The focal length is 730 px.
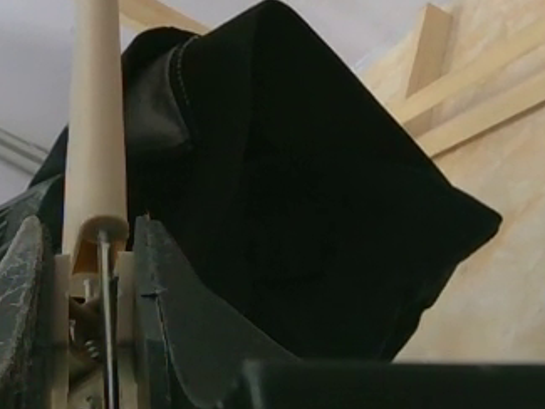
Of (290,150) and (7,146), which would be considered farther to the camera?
(7,146)

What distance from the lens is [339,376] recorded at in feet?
0.120

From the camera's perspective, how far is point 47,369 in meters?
0.086

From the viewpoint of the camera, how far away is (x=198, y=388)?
0.067m

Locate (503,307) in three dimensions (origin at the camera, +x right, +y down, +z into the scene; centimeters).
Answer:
(11.1, 5.0, 39.3)

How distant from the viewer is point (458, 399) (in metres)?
0.037

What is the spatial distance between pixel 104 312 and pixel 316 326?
11.9 cm

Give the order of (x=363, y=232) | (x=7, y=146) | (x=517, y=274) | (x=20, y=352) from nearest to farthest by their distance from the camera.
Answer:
1. (x=20, y=352)
2. (x=363, y=232)
3. (x=517, y=274)
4. (x=7, y=146)

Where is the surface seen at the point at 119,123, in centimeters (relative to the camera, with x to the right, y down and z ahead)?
(-3.6, -1.9, 16.5)

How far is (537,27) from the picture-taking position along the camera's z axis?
391mm

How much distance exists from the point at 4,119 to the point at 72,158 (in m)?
0.818

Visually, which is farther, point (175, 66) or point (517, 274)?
point (517, 274)

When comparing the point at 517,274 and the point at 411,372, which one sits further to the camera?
the point at 517,274

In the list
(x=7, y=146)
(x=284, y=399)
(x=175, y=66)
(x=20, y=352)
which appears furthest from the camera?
(x=7, y=146)

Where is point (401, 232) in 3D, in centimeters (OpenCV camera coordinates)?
(4.0, 0.8, 24.7)

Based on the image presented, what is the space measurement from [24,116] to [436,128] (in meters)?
0.580

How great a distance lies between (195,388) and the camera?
6.7 centimetres

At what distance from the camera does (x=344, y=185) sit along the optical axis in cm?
24.1

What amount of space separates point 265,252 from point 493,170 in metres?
0.257

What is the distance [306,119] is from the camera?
0.238 m

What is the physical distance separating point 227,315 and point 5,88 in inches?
32.75

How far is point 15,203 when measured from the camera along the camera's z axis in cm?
25.9

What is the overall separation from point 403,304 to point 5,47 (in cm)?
67.0
